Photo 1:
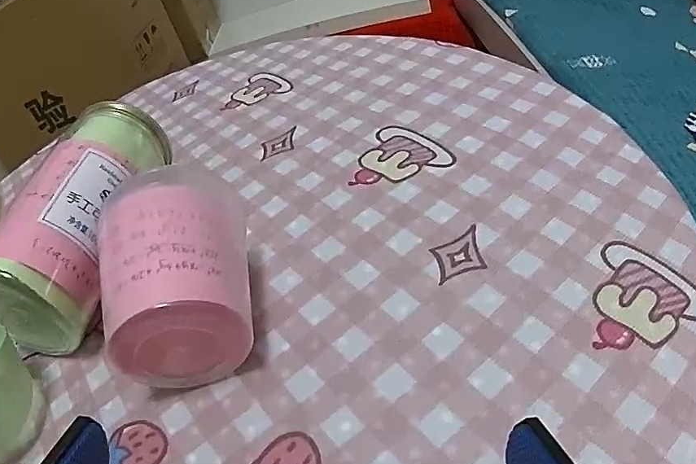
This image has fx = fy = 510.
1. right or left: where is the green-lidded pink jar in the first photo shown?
left
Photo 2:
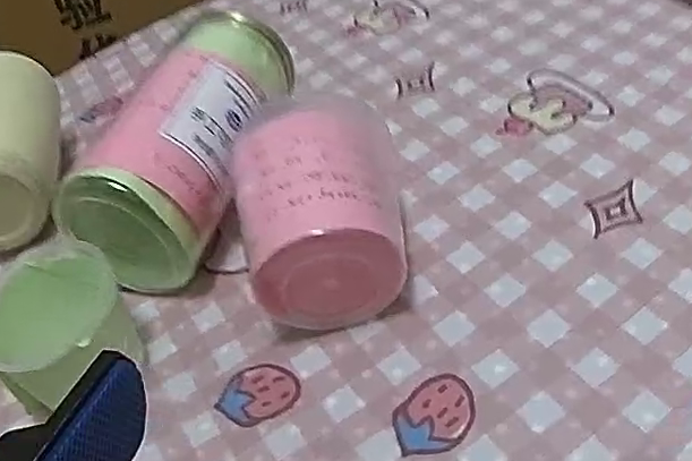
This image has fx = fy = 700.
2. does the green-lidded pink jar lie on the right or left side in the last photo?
left
